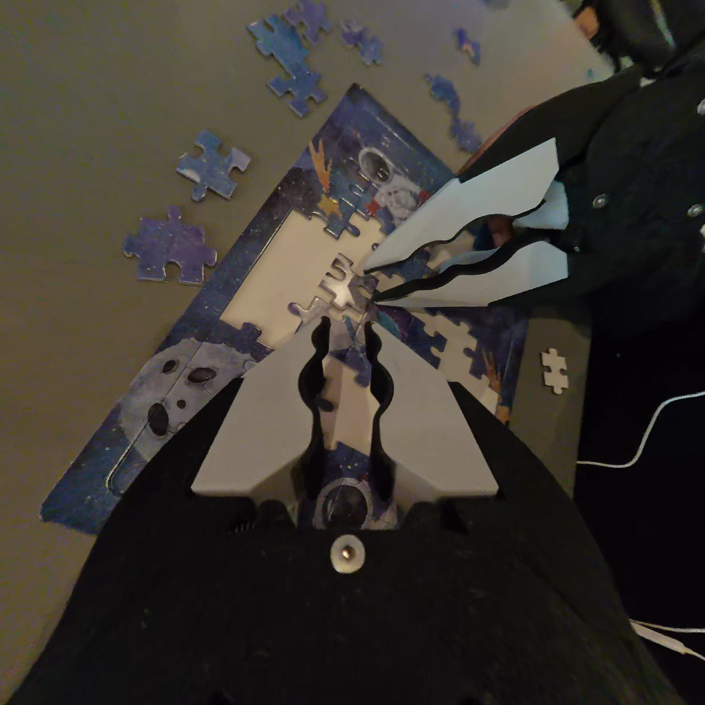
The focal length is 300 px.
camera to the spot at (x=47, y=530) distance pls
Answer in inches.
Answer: Looks like 4.2 in.
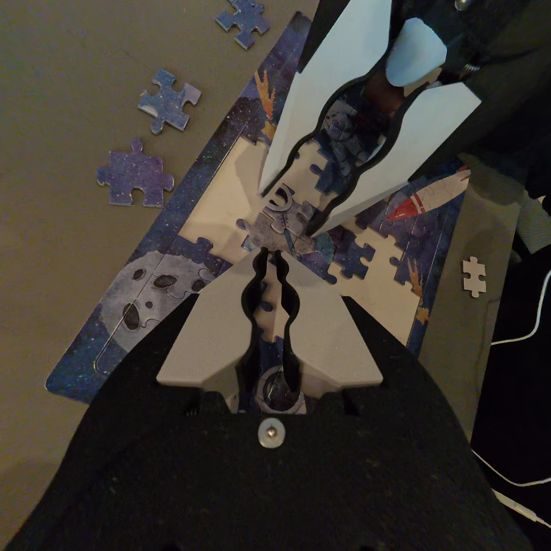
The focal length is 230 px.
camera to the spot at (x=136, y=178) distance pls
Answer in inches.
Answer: Looks like 5.2 in.
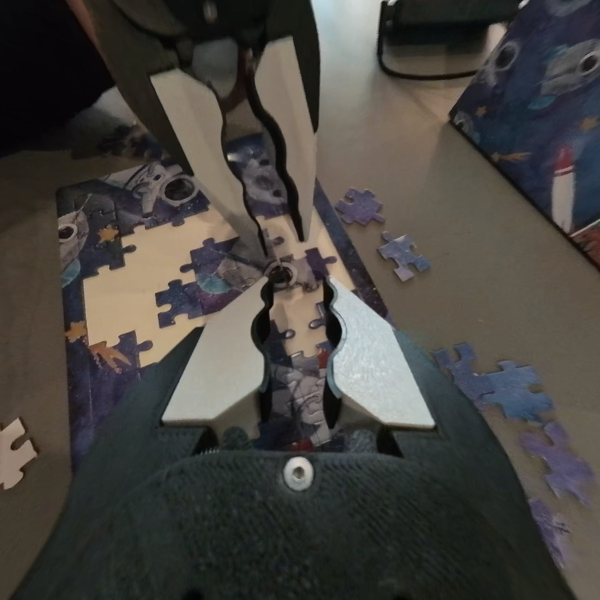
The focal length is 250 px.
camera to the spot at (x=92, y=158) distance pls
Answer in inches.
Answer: Looks like 9.1 in.
